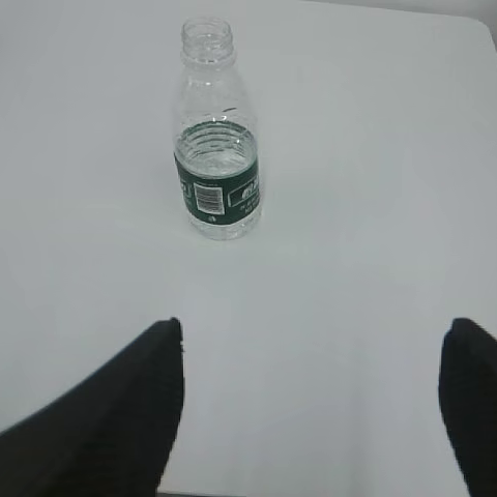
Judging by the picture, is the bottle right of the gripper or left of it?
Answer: left
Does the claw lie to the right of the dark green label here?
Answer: yes
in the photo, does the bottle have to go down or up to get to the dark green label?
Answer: down
